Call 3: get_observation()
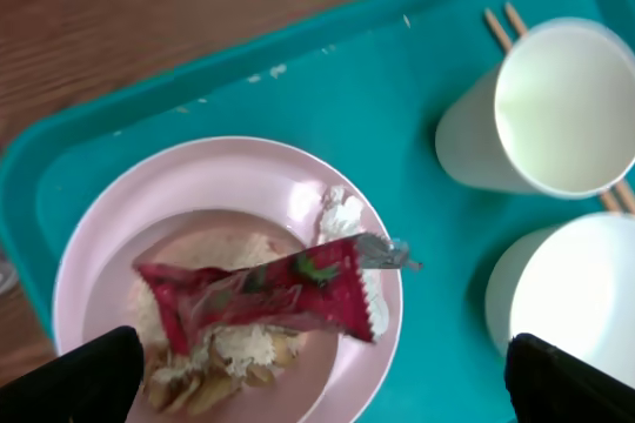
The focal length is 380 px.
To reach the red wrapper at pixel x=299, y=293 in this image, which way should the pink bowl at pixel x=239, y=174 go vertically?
Down
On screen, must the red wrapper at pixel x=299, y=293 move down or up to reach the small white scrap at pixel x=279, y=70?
Up
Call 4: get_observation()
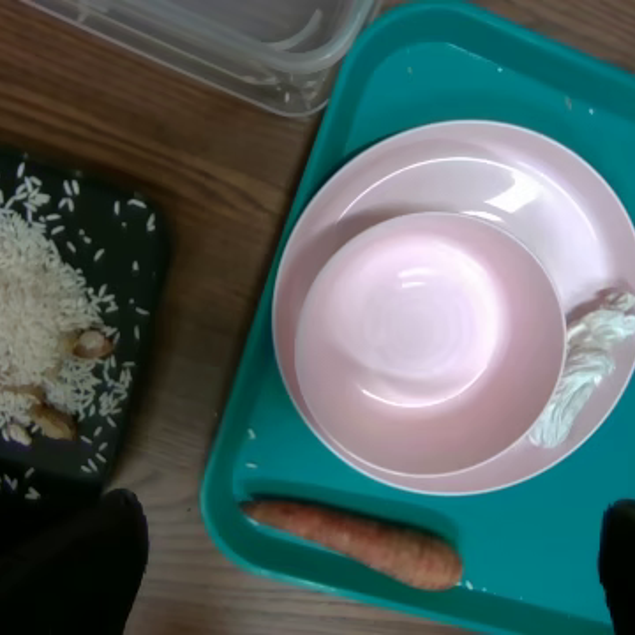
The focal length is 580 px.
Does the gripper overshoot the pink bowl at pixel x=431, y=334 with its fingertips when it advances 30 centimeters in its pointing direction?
Yes
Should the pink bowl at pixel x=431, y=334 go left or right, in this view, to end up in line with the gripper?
Left
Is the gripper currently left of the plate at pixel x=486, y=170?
Yes
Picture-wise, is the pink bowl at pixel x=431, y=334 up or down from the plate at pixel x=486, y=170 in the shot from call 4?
Down
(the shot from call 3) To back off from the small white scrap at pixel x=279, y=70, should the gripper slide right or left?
Right
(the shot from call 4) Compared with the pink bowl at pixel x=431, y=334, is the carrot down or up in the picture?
Down
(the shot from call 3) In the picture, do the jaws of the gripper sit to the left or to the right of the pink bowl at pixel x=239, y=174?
Right
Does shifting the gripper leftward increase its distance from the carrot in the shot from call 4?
Yes
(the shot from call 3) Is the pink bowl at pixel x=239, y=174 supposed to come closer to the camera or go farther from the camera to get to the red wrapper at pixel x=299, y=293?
Closer
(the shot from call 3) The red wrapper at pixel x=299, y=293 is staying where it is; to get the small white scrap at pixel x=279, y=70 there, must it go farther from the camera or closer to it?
Closer
